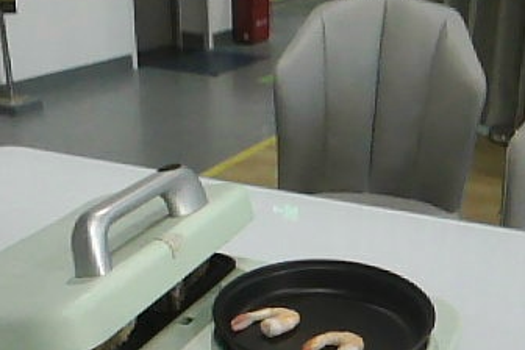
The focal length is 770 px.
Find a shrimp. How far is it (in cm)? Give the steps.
Location: (349, 344)
Edge pixels: (302, 347), (363, 347)
Size in the image = 363 - 302 = 61 px
True size ≈ 4.3 cm
Depth = focal length * true size / size in the image = 770 * 4.3 / 61 = 54.3 cm
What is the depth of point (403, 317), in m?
0.588
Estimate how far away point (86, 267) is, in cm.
48.8
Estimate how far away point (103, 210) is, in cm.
50.1
